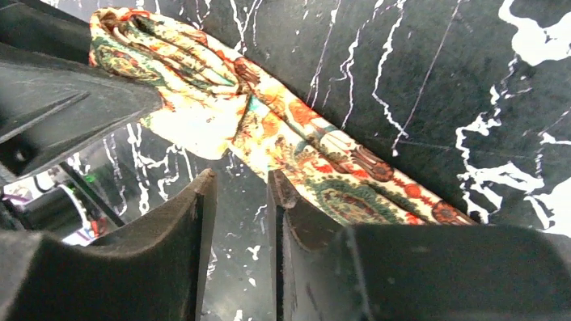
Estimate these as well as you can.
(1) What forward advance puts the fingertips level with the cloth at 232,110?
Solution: 1.3 inches
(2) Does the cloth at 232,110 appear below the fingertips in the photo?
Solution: no
